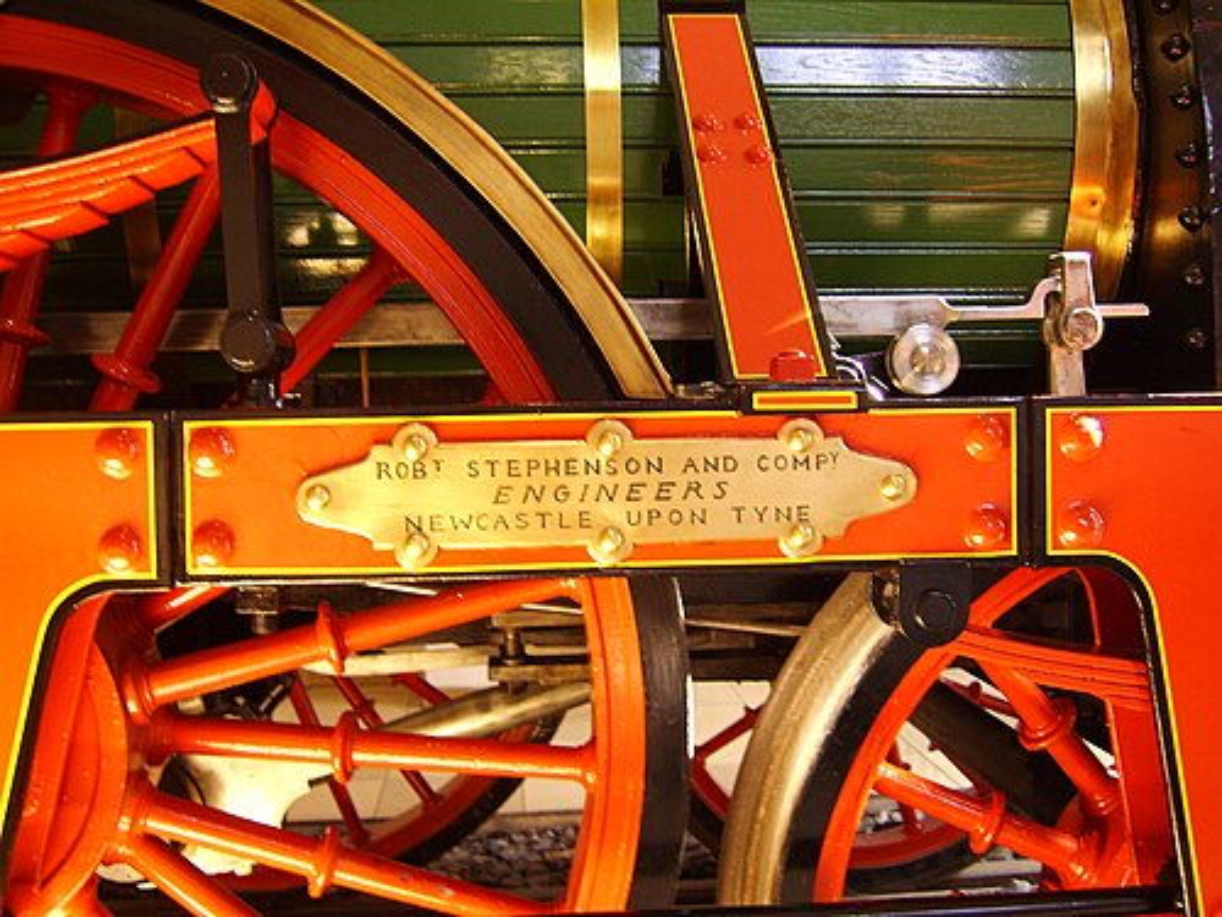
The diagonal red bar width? around 0.09m
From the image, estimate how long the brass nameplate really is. around 0.59m
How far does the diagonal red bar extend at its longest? around 0.38m
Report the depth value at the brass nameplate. around 1.60m
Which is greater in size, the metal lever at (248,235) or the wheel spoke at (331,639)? the wheel spoke
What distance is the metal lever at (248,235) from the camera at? around 1.64m
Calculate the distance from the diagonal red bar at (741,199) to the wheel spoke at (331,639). around 0.64m
